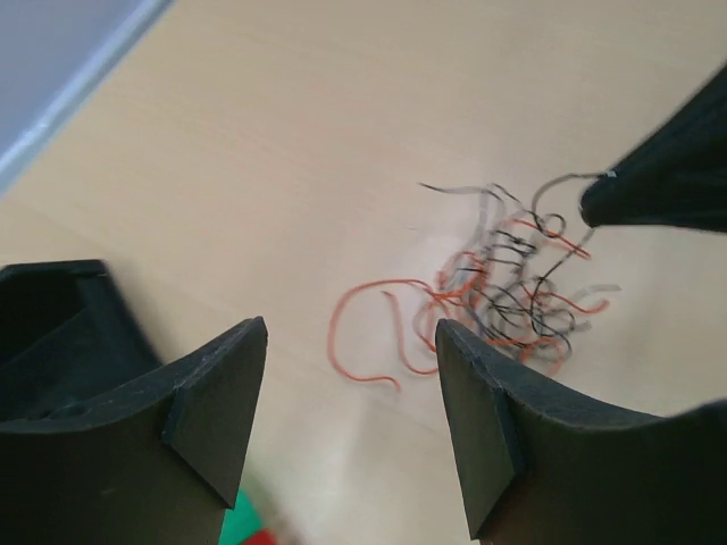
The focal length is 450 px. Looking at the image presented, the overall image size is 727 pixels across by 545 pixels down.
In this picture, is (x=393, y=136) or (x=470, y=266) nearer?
(x=470, y=266)

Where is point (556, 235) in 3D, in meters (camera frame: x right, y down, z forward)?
(0.157, -0.036, 0.367)

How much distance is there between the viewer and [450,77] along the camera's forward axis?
0.431 meters

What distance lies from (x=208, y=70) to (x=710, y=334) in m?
0.511

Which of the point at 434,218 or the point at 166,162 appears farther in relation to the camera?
the point at 166,162

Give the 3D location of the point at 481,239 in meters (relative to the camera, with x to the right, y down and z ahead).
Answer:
(0.095, -0.033, 0.371)

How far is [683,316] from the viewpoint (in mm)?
339

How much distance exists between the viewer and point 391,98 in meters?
0.428

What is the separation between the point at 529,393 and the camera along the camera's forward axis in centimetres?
8.3

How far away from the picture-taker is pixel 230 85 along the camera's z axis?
1.468ft

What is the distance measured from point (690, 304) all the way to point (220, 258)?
380 mm

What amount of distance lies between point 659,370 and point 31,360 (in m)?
0.491

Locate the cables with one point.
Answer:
(500,290)

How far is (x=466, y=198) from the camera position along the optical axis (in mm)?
385

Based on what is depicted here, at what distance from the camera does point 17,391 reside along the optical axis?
34.9 centimetres

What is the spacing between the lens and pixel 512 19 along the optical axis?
1.482ft

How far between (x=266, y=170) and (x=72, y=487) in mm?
379

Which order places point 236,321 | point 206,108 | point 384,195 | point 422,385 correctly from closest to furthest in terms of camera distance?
point 422,385
point 236,321
point 384,195
point 206,108
